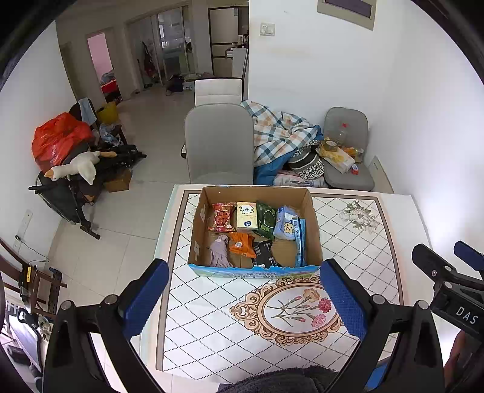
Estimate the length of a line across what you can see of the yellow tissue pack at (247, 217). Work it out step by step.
True size ≈ 6.4 cm
Edges: (236, 217), (257, 217)
Size in pixels = 257 − 236 = 21 px
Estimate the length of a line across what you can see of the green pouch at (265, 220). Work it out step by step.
True size ≈ 5.9 cm
Edges: (257, 220), (276, 222)
Size in pixels = √((276 − 257)² + (222 − 220)²) = 19 px
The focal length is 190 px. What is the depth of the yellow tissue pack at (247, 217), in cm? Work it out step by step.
Distance = focal length × true size / size in pixels = 190 × 6.4 / 21 = 57.9 cm
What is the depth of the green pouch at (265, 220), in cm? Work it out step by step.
Distance = focal length × true size / size in pixels = 190 × 5.9 / 19 = 59.0 cm
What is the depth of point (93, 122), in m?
1.51
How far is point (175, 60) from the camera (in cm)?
300.6
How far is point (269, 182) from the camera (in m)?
1.19
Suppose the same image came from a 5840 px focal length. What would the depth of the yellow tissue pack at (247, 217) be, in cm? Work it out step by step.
Distance = focal length × true size / size in pixels = 5840 × 6.4 / 21 = 1779.8 cm
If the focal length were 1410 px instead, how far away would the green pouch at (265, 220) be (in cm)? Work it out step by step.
Distance = focal length × true size / size in pixels = 1410 × 5.9 / 19 = 437.8 cm
